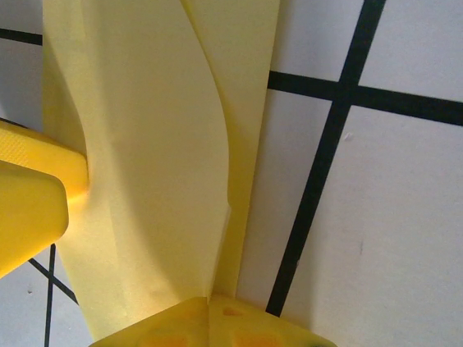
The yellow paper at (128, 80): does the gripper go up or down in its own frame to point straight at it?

It's up in the gripper's frame.

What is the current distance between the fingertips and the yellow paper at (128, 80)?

7.4 cm away.

